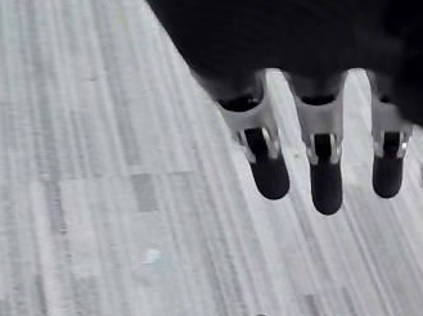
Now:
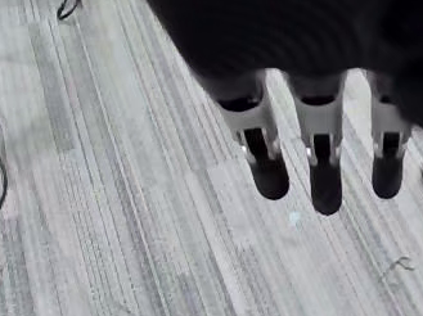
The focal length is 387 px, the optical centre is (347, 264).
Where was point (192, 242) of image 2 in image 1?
[19, 261]
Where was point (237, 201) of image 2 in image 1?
[87, 224]
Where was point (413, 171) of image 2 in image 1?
[287, 231]
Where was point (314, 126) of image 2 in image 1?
on the gripper
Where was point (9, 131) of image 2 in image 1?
out of view
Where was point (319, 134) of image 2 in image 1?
on the gripper
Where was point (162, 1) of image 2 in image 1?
on the gripper
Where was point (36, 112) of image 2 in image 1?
out of view
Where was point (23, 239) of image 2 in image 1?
out of view
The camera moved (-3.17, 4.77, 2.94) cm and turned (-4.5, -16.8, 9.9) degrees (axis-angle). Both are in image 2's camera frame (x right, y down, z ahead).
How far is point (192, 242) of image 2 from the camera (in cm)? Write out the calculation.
Same point in image 1: (19, 261)
Lens distortion: small
With the camera's turn undone = (19, 261) rotated by (4.5, 16.8, -9.9) degrees = (180, 272)
Parallax in y = 272 - 242 = 30 px
Pixels from centre = 272 - 264 = 8 px
Depth = (focal length * move down - pixels from centre * move ahead) / parallax = (387 * 4.77 - 8 * 2.94) / 30 = (1845.99 - 23.52) / 30 = 1822.47 / 30 = 60.7 cm
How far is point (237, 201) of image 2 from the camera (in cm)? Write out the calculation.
Same point in image 1: (87, 224)
Lens distortion: small
With the camera's turn undone = (87, 224) rotated by (4.5, 16.8, -9.9) degrees = (222, 231)
Parallax in y = 231 - 201 = 30 px
Pixels from centre = 231 - 264 = -33 px
Depth = (focal length * move down - pixels from centre * move ahead) / parallax = (387 * 4.77 - (-33) * 2.94) / 30 = (1845.99 - (-97.02)) / 30 = 1943.01 / 30 = 64.8 cm
